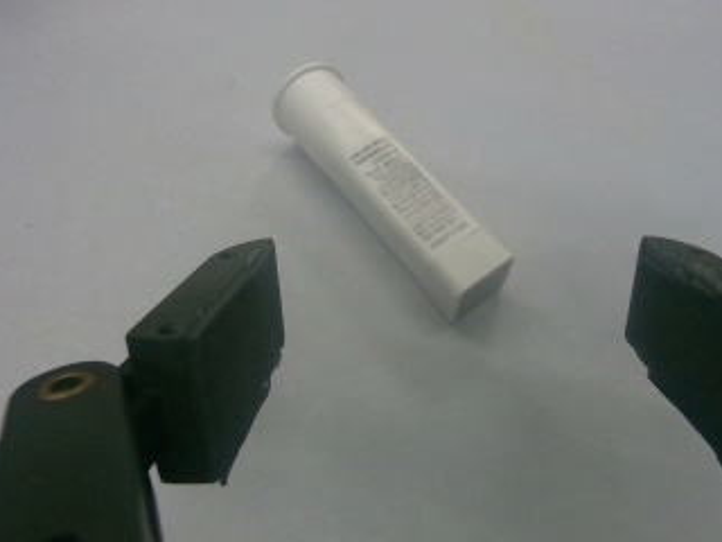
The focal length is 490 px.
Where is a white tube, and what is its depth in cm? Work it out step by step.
Pixel: (393, 190)
Edges: (361, 213), (417, 160)
Size in the image = sqrt((417 - 361)**2 + (213 - 160)**2) = 77 px
Real size ~ 2.1 cm
Distance from the camera = focal length * real size / size in the image = 490 * 2.1 / 77 = 13.4 cm
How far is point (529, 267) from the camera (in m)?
0.146
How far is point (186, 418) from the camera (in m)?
0.067
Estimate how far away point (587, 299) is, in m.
0.141
